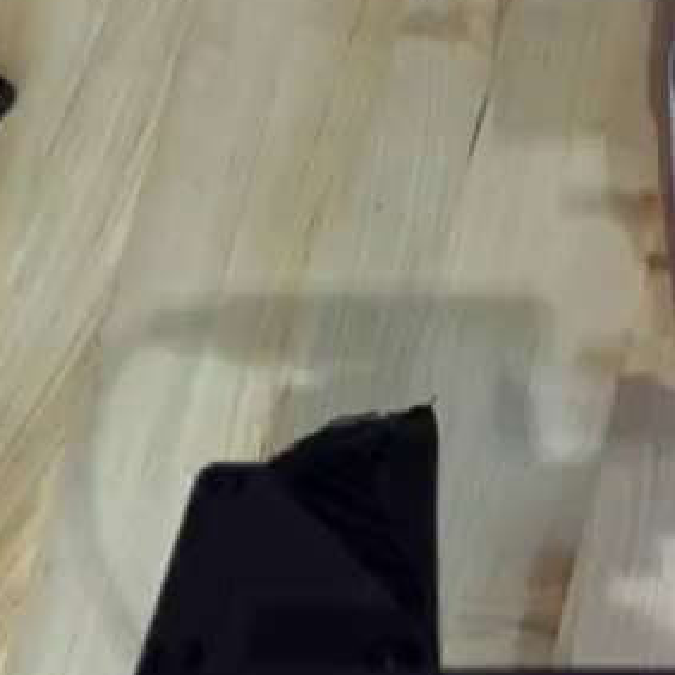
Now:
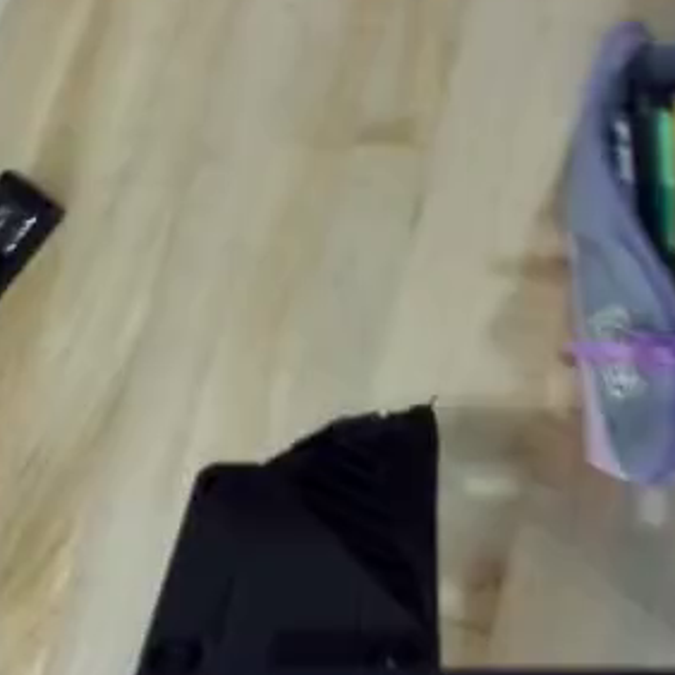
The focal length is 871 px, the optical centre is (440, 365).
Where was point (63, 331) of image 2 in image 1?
[18, 250]
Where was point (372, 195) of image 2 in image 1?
[420, 99]
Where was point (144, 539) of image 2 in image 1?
[131, 516]
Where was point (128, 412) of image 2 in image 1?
[106, 358]
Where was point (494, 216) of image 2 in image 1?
[569, 136]
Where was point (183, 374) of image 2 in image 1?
[178, 312]
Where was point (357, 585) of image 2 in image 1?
on the gripper
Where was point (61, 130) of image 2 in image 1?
out of view
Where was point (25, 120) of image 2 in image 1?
out of view
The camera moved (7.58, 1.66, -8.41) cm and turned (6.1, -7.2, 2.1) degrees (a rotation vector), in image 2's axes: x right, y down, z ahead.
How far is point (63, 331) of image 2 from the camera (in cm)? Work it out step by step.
In image 1: (18, 250)
Lens distortion: small
Corrected for the turn = (18, 250) rotated by (-6.1, 7.2, -2.1) degrees = (147, 360)
Disparity in x = 147 − 63 = 84 px
Pixels from centre = 147 − 440 = -293 px
Depth = (focal length × move right − pixels from centre × move ahead) ÷ disparity = (871 × 7.58 − (-293) × (-8.41)) ÷ 84 = (6602.18 − 2464.13) ÷ 84 = 4138.05 ÷ 84 = 49.3 cm
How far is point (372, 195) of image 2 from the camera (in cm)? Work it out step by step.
In image 1: (420, 99)
Lens distortion: small
Corrected for the turn = (420, 99) rotated by (-6.1, 7.2, -2.1) degrees = (521, 196)
Disparity in x = 521 − 372 = 149 px
Pixels from centre = 521 − 440 = 81 px
Depth = (focal length × move right − pixels from centre × move ahead) ÷ disparity = (871 × 7.58 − 81 × (-8.41)) ÷ 149 = (6602.18 − (-681.21)) ÷ 149 = 7283.39 ÷ 149 = 48.9 cm
